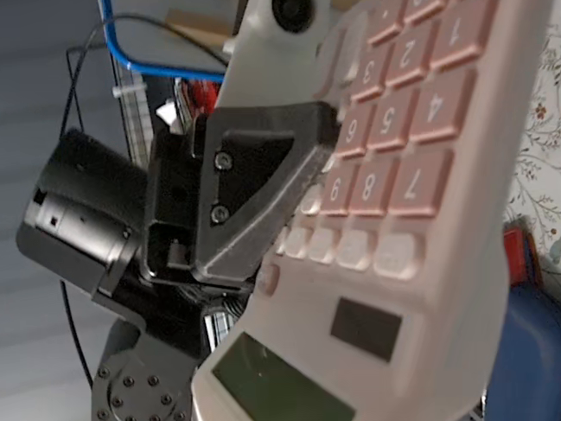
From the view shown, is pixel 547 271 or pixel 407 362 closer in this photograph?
pixel 407 362

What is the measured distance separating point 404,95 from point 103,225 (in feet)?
0.662

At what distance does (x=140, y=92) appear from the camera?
636 millimetres

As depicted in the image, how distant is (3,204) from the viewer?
25.64 inches

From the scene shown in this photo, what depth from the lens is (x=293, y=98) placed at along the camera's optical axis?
0.276 metres

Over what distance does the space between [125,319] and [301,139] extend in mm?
177

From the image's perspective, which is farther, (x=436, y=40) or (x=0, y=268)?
(x=0, y=268)

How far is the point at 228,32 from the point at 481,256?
357 millimetres

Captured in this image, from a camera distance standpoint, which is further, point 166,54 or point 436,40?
point 166,54

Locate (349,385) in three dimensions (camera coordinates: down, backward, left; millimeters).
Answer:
(39, -132, -16)

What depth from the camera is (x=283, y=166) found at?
205 mm

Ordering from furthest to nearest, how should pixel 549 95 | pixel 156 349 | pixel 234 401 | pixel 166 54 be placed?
1. pixel 549 95
2. pixel 166 54
3. pixel 156 349
4. pixel 234 401

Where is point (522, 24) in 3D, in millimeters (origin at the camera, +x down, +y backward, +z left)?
(-35, -127, -51)

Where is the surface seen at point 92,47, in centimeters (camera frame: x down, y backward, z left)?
(-15.3, -64.6, 19.5)

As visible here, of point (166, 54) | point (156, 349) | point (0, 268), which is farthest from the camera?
point (0, 268)

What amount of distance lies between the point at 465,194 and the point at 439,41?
43mm

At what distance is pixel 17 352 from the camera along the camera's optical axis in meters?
0.668

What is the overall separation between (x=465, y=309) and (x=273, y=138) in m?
0.114

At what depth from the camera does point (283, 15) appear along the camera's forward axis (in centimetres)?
27.1

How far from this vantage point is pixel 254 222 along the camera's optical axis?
0.700 feet

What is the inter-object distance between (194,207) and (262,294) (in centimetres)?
6.1

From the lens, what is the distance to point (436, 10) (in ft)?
0.519

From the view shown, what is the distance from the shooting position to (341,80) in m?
0.205
